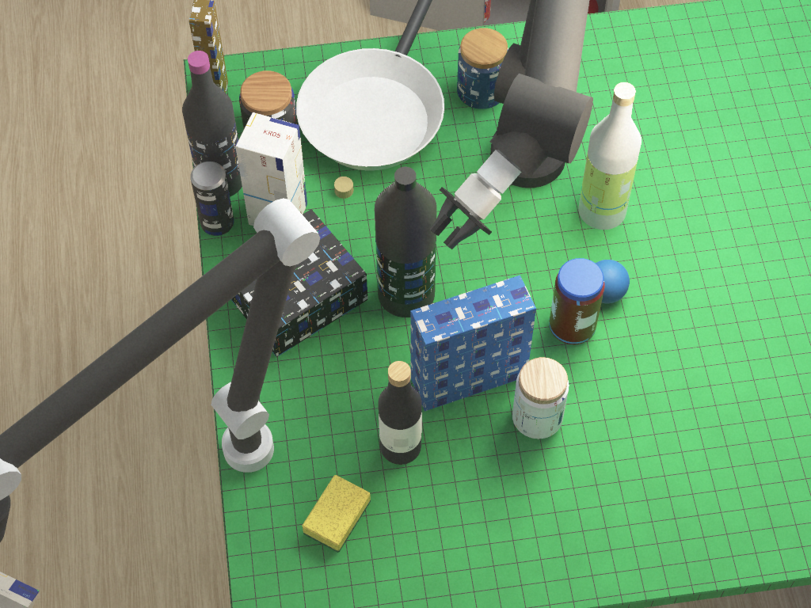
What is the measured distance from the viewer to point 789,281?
2.362 metres

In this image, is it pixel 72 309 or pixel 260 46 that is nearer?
pixel 72 309

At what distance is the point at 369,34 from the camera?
12.428 feet

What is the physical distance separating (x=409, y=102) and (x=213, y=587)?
1.115m

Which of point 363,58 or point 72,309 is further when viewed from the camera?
point 72,309

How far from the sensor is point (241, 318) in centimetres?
233.3

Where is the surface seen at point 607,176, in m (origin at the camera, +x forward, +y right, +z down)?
(2.289, 0.301, -0.191)

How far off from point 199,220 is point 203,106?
0.229 meters

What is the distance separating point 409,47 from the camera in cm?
254.9

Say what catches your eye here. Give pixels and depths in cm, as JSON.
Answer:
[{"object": "box", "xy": [271, 164], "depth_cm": 224.9}, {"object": "sponge", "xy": [336, 513], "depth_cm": 213.9}]

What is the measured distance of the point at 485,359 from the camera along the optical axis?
7.148 feet

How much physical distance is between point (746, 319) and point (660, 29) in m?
0.577

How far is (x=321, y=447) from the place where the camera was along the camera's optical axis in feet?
7.294

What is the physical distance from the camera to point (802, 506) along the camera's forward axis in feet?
7.129

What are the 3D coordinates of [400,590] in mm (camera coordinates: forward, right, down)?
(2113, -7, 395)

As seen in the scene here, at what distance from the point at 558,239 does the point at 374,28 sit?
1.545m

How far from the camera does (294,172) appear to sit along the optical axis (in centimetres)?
230.9

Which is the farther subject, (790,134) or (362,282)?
(790,134)
